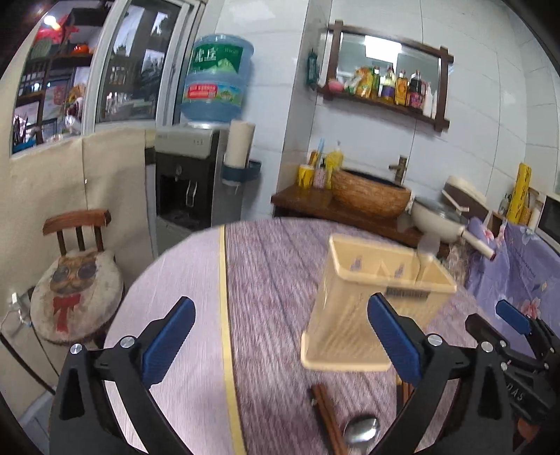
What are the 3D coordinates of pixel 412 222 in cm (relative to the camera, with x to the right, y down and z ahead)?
(58.6, -5.9, 82.7)

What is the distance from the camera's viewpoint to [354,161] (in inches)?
44.14

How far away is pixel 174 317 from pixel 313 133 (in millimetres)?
1257

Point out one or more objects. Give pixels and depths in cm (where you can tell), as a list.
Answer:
- tabletop [266, 280]: 38.0 cm
- mirror [385, 46]

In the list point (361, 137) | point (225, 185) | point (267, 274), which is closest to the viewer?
point (267, 274)

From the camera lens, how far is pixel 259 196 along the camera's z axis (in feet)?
3.206

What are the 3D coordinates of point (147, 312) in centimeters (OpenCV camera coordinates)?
(-19.5, 11.3, 25.7)

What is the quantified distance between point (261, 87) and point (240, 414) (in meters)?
1.032

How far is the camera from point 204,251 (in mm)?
421

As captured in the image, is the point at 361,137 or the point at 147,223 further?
the point at 361,137

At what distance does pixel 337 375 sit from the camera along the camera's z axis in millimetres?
225

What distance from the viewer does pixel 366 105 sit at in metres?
0.973

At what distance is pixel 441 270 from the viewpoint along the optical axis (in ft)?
0.635

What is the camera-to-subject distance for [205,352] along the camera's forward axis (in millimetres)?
228

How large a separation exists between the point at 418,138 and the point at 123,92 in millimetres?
1458

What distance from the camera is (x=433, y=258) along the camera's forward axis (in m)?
0.208

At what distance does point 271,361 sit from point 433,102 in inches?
52.14

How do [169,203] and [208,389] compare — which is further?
[169,203]
